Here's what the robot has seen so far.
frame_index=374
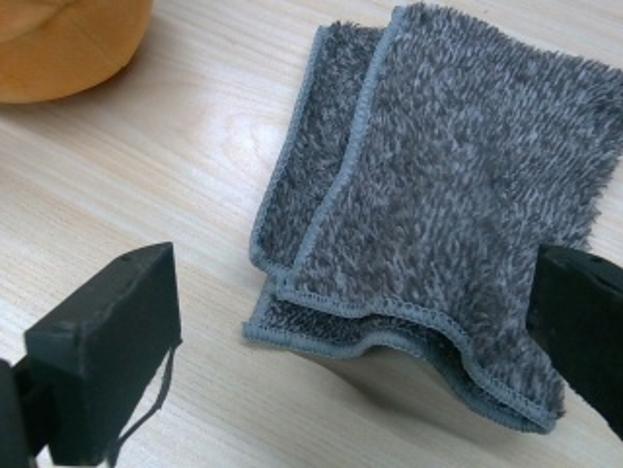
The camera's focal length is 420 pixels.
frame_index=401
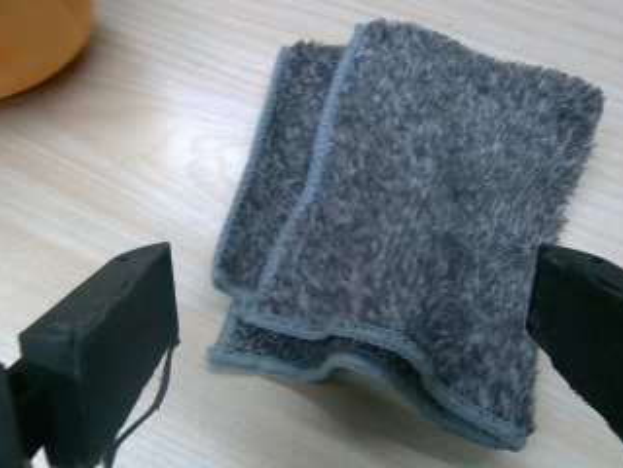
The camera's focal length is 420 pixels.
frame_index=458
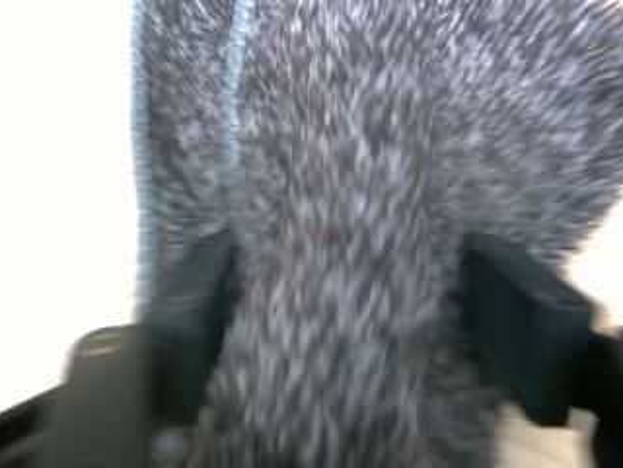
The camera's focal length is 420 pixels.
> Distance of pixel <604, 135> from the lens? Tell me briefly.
Roughly 0.093 metres from the viewpoint.
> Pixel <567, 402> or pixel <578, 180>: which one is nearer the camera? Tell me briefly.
Pixel <567, 402>, it seems.
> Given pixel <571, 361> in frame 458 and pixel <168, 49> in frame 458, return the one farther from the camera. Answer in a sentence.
Pixel <168, 49> in frame 458 is farther.
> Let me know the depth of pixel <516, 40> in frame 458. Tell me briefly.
0.096 metres or so.
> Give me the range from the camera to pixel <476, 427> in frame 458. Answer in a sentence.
That's 0.086 metres.
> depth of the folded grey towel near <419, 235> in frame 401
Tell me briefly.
0.133 metres.
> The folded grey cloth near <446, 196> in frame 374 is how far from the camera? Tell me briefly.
Looks like 0.138 metres.
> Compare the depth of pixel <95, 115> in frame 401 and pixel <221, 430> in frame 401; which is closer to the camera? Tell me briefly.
Closer: pixel <221, 430> in frame 401
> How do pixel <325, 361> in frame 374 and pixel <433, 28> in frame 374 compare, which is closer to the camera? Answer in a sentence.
Pixel <325, 361> in frame 374 is closest.
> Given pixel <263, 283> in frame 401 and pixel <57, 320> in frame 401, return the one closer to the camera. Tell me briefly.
Pixel <57, 320> in frame 401, it seems.
